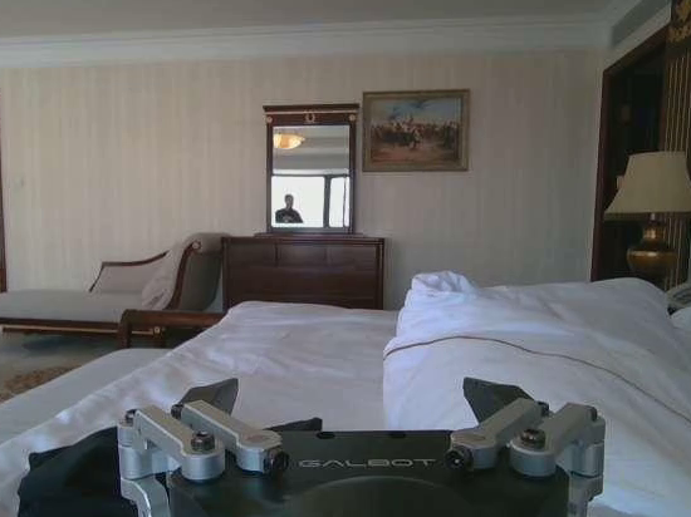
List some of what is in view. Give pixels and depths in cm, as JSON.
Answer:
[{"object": "T-shirt", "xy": [72, 495], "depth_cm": 49.7}]

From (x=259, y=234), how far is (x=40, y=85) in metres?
2.253

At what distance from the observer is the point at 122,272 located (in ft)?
12.888

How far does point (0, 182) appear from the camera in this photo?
13.358ft

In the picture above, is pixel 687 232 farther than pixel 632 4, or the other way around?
pixel 632 4

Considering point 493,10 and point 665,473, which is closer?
point 665,473

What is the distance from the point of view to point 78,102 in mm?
3980

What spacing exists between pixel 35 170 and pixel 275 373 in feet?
13.024

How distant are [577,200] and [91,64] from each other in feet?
12.959

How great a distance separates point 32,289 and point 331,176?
2.614 m

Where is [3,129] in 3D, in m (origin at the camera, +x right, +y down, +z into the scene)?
(-2.873, -1.082, 4.038)

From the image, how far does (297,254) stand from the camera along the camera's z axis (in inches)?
135.80

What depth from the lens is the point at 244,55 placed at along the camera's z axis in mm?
3864

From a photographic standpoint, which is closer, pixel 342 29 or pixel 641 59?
pixel 641 59

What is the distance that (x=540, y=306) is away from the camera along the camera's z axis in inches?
36.84

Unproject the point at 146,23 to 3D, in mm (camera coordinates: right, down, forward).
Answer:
(-1495, -1767, 3685)

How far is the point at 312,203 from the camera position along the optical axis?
3864 mm

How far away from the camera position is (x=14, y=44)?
398.8 cm
